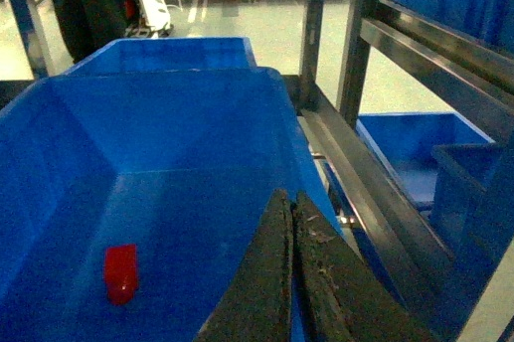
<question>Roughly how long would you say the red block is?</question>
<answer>Around 5.7 cm</answer>
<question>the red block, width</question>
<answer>Around 3.3 cm</answer>
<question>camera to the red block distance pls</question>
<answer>Around 39.7 cm</answer>
